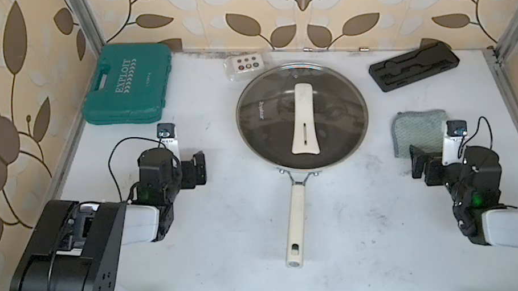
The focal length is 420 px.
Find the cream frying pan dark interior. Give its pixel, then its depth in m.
(298, 167), 0.880 m
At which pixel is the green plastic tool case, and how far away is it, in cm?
(133, 81), 109.2 cm
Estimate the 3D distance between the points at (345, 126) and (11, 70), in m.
0.725
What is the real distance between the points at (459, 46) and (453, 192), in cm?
60.3
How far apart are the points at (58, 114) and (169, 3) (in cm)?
39.7
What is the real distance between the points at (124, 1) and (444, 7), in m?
0.867
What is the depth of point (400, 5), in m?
1.140
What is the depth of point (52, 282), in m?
0.447
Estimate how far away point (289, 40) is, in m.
1.236
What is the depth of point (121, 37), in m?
1.235
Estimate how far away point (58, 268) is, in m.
0.457
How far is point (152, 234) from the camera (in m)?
0.669
